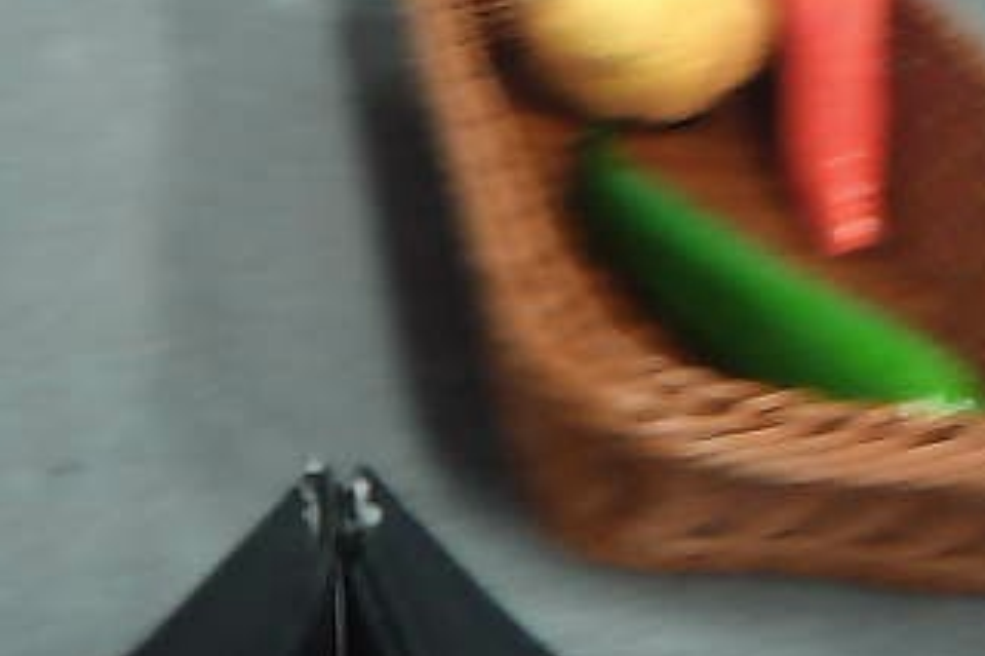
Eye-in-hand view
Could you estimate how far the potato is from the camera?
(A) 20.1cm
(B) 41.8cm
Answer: B
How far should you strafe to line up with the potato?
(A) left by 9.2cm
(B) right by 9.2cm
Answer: B
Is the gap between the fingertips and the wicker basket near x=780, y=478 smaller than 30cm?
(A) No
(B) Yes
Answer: B
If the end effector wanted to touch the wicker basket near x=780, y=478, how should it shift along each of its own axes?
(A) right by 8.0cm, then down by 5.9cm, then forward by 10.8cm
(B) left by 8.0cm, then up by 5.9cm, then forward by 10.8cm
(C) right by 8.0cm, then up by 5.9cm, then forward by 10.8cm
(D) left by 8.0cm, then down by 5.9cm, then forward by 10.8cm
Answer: A
